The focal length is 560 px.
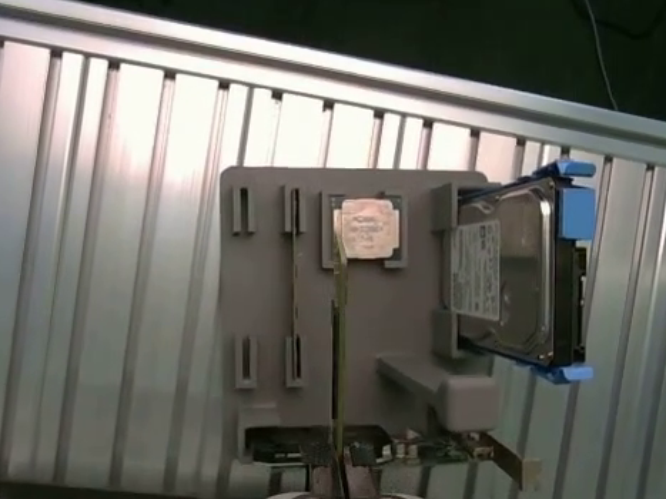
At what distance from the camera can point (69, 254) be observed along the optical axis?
15.67 inches

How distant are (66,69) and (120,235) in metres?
0.125

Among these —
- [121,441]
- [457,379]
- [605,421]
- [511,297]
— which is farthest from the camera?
[605,421]

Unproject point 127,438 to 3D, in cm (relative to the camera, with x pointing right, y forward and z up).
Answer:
(-15.2, 39.9, -14.0)

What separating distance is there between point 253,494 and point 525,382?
0.238m

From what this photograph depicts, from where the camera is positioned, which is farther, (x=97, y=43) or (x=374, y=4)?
(x=374, y=4)

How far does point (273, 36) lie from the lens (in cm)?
125.0

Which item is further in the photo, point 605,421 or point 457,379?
point 605,421

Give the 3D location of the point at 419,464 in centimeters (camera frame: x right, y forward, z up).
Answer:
(5.6, 35.4, -13.8)

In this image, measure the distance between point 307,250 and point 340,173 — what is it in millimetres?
64

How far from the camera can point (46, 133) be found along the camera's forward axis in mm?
399

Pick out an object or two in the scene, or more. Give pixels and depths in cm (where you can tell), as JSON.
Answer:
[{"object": "white-labelled hard drive", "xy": [504, 290], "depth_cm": 34.1}, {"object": "ram", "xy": [337, 355]}]

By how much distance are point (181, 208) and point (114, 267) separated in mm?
65

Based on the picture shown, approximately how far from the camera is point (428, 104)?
1.491 feet

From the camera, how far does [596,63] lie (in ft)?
4.656

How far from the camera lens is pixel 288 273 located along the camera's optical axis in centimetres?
41.9

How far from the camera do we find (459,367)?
445 mm

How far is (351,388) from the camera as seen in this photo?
42.5 centimetres
